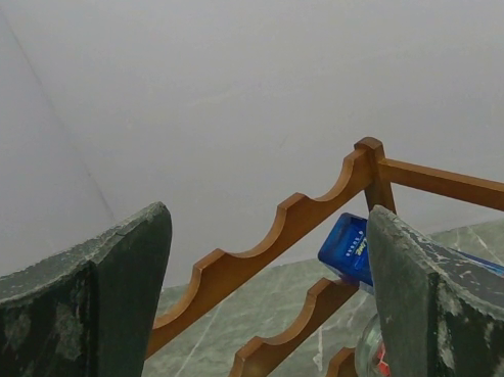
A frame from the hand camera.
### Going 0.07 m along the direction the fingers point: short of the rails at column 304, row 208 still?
yes

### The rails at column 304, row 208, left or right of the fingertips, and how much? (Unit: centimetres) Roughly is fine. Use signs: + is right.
2

